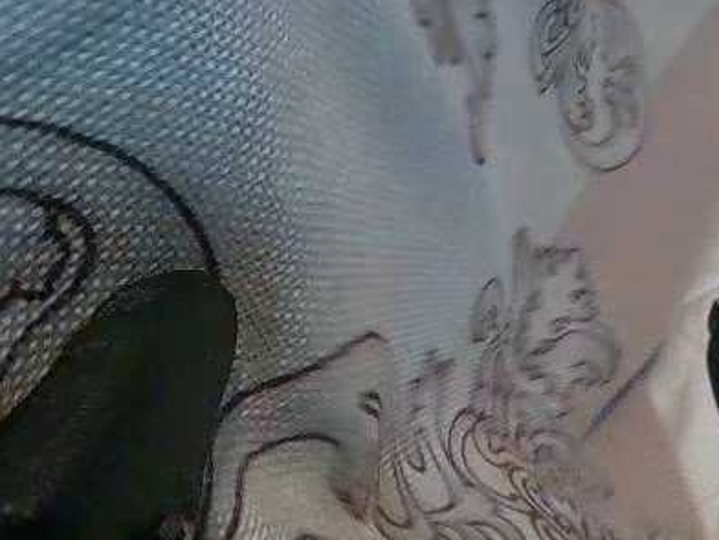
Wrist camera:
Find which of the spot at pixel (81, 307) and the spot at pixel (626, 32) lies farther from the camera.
The spot at pixel (626, 32)
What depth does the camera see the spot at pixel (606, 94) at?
29.2 centimeters
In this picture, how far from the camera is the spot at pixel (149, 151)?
9.6 centimeters
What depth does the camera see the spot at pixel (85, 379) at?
7.2 centimeters
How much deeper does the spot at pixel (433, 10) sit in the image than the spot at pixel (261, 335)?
4.4 centimeters
